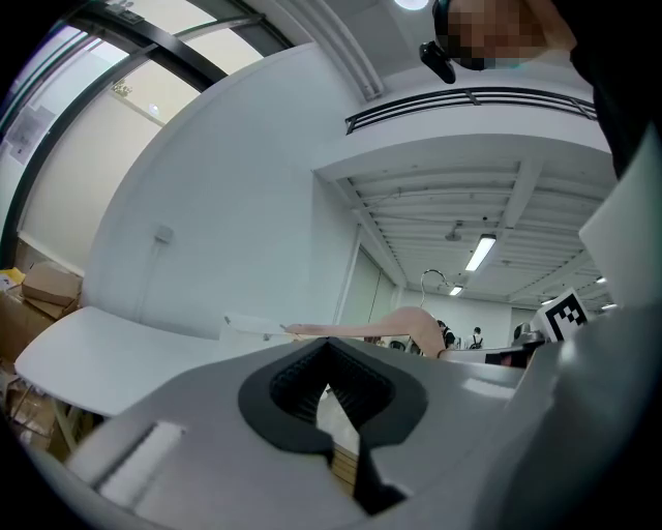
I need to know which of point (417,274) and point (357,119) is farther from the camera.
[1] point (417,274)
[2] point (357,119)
[1] point (417,274)
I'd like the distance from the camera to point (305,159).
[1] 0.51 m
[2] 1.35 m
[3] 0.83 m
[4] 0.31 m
[2] 1.35 m
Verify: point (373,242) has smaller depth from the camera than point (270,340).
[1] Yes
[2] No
[2] No
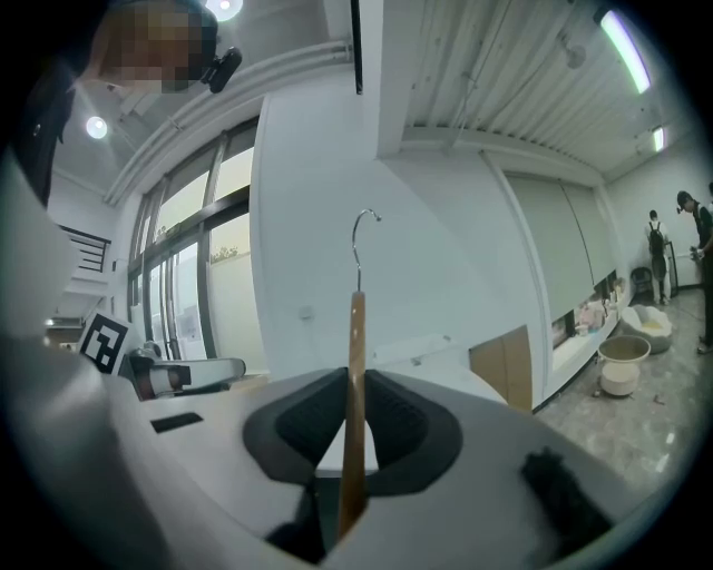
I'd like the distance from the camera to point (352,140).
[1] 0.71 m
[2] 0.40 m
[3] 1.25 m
[3] 1.25 m
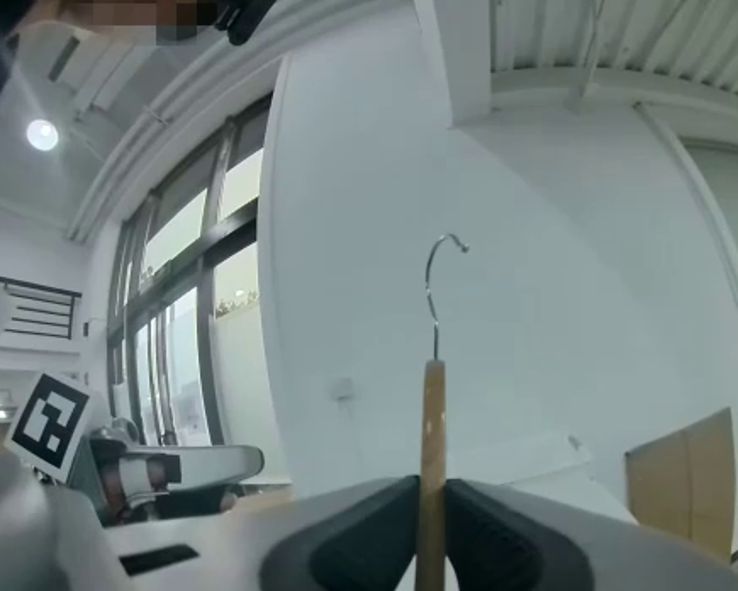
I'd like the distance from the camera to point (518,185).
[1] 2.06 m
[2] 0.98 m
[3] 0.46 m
[2] 0.98 m
